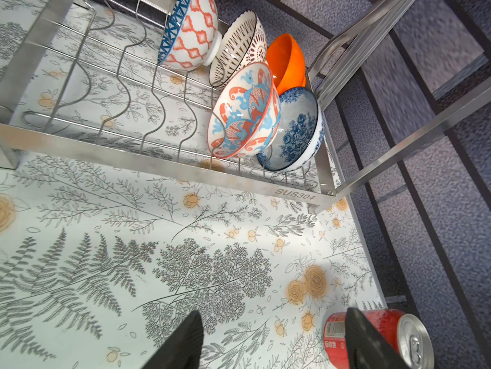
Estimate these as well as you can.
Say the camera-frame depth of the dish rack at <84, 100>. 27.3 cm.
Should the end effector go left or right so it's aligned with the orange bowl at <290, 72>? Right.
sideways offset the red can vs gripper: 13.3 cm right.
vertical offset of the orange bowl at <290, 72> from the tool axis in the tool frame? 9.7 cm up.
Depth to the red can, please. 22.9 cm.
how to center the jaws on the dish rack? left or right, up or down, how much 23.8 cm left; 6.6 cm up.
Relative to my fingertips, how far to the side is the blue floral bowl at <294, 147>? 3.3 cm right.
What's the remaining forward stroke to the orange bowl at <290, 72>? 31.0 cm.
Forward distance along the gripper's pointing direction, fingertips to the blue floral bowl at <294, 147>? 29.0 cm.
